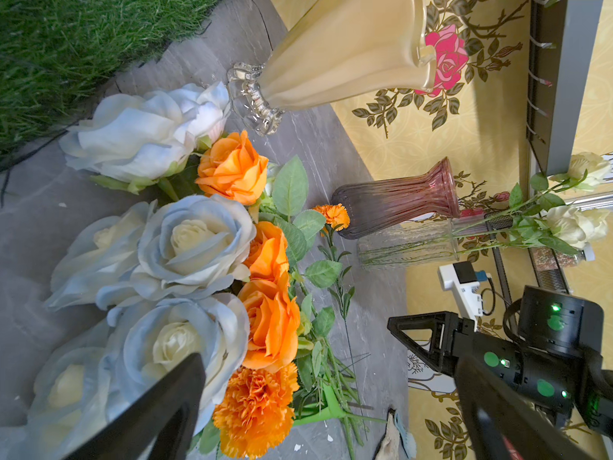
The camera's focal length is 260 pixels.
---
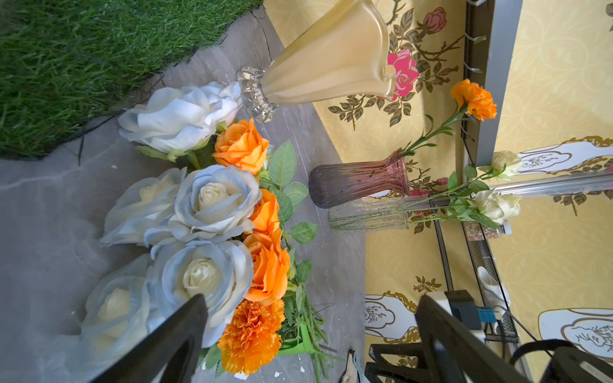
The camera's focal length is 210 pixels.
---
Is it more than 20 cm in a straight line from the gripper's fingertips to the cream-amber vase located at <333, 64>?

yes

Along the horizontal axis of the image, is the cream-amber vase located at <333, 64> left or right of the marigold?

left

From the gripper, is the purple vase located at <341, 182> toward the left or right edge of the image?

right

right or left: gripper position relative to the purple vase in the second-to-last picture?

left

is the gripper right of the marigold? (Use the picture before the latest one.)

no

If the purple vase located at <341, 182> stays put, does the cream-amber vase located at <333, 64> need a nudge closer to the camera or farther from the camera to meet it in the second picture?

farther

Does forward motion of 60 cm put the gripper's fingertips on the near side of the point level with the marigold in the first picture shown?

no

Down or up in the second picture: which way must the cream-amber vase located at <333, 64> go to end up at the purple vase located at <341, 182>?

down

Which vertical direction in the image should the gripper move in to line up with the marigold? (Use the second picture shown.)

up

